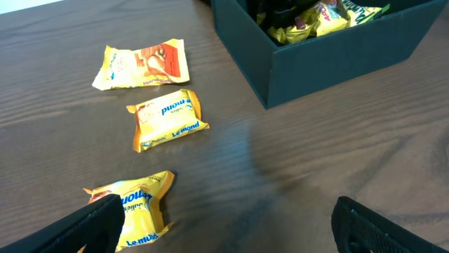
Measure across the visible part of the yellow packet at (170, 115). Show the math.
Actual size ≈ 7.2 cm
Endpoints: (136, 128), (200, 105)
Size in pixels = sqrt((200 - 136)^2 + (128 - 105)^2) = 68 px
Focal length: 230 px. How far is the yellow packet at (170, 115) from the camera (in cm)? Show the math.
Distance from the camera = focal length * actual size / size in pixels = 230 * 7.2 / 68 = 24.4 cm
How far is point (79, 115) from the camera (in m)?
0.279
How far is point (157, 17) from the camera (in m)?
0.404
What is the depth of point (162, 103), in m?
0.247
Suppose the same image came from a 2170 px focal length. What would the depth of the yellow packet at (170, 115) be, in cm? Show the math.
Distance from the camera = focal length * actual size / size in pixels = 2170 * 7.2 / 68 = 229.8 cm
